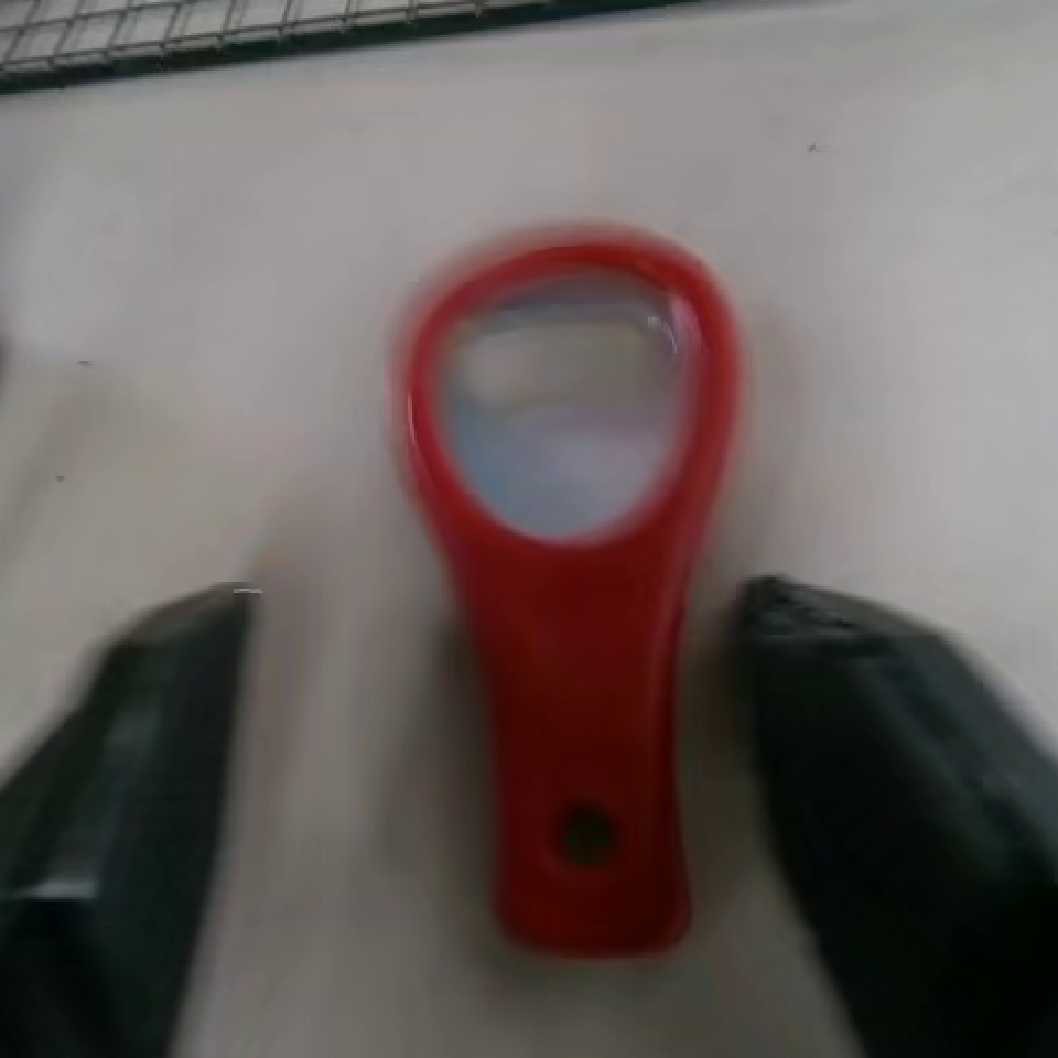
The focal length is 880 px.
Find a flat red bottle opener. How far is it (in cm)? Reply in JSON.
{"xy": [574, 574], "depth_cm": 9.7}
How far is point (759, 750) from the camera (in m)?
0.089
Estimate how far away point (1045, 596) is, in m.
0.096
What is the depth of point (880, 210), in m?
0.119
